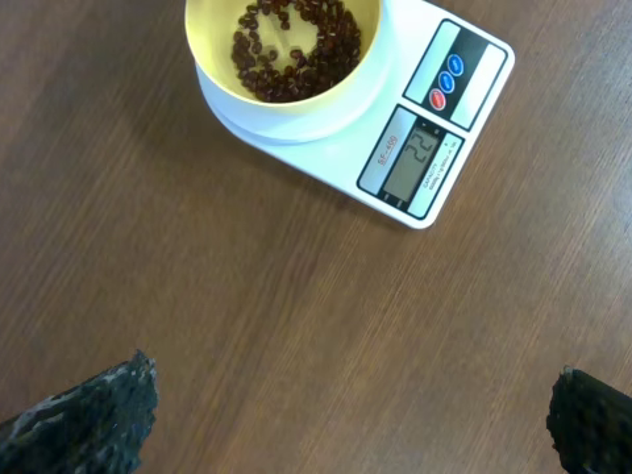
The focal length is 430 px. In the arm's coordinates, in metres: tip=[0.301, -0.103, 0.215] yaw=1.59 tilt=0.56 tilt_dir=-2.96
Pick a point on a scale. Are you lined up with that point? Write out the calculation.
Scale: at (381, 145)
Spot straight below the gripper: (389, 313)
Offset right in the picture ≈ -0.006 m
Offset up in the picture ≈ 0.121 m
Picture right, in the arm's axes = (cos(yaw), sin(yaw)) = (cos(1.59), sin(1.59)) = (-0.019, 1.000)
Picture up, in the arm's axes = (-sin(yaw), cos(yaw)) = (-1.000, -0.019)
Move = offset right · picture right + offset up · picture up = -0.006 · (-0.019, 1.000) + 0.121 · (-1.000, -0.019) = (-0.121, -0.008) m
New position = tip + move = (0.301, -0.103) + (-0.121, -0.008) = (0.180, -0.111) m
Length of the move = √((-0.121)² + (-0.008)²) = 0.121 m
Lined up (within 0.02 m)? 0.121 ≥ 0.02, so no
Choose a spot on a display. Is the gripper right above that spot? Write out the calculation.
Display: at (421, 144)
Spot straight below the gripper: (389, 313)
Offset right in the picture ≈ 0.023 m
Offset up in the picture ≈ 0.123 m
Picture right, in the arm's axes = (cos(yaw), sin(yaw)) = (cos(1.59), sin(1.59)) = (-0.019, 1.000)
Picture up, in the arm's axes = (-sin(yaw), cos(yaw)) = (-1.000, -0.019)
Move = offset right · picture right + offset up · picture up = 0.023 · (-0.019, 1.000) + 0.123 · (-1.000, -0.019) = (-0.123, 0.021) m
New position = tip + move = (0.301, -0.103) + (-0.123, 0.021) = (0.178, -0.082) m
Length of the move = √((-0.123)² + 0.021²) = 0.125 m
Lined up (within 0.02 m)? 0.125 ≥ 0.02, so no
